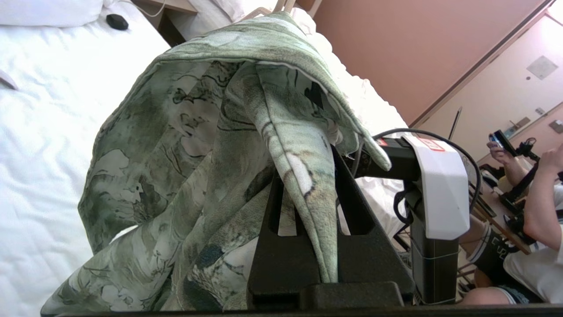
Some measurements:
Could you work out the distance between pixel column 52, row 189 and pixel column 63, row 259? (Unit: cm) Return JSON.

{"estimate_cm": 13.6}

What's the additional depth of pixel column 471, row 248 compared with pixel column 42, row 47? (Unit: cm) Return JSON.

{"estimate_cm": 83.9}

how far is it pixel column 42, row 47 to pixel column 229, row 254
(Unit: cm) Return JSON.

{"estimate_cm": 86.7}

Along the viewing direction, how far away is pixel column 79, row 178? (Unit: cm) Return JSON.

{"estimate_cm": 54.2}

How far back from the lens is pixel column 52, row 104? (Unit: cm) Return JSON.

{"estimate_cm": 62.3}

